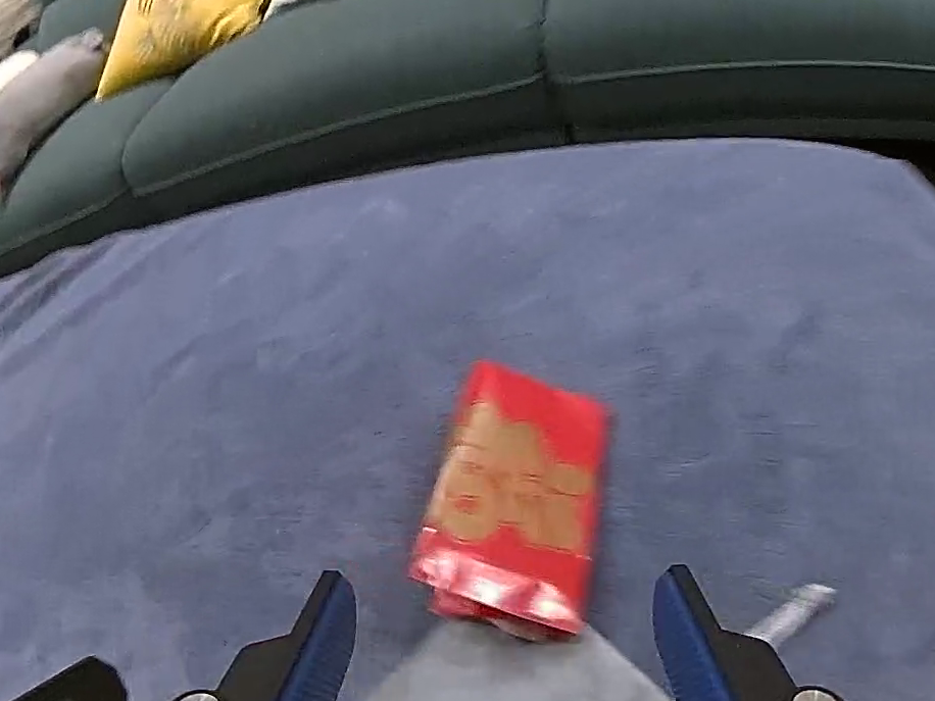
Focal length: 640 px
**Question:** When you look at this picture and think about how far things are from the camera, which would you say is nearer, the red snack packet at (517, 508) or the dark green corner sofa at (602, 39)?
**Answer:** red snack packet

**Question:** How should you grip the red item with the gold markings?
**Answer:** Gently by its sides, without crushing it.

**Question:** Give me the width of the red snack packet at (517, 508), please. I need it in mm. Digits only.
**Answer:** 54

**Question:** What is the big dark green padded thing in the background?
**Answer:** It's a sofa.

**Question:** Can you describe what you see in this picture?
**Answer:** A red packet with gold markings lies on a blue cloth-like surface in front of your gripper, with a dark green sofa and some cushions behind it.

